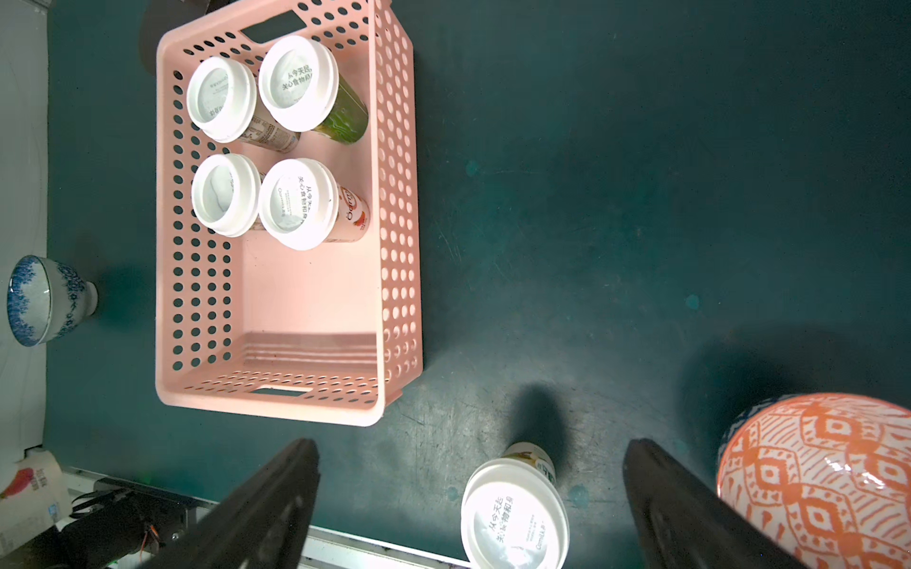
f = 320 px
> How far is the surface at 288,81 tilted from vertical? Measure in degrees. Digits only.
67
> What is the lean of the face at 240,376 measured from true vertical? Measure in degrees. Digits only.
7
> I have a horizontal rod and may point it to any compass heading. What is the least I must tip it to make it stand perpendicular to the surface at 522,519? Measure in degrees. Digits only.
85
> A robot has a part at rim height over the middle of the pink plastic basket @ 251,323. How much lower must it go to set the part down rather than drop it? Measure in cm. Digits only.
8.6
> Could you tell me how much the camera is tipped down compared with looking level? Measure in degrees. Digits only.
70
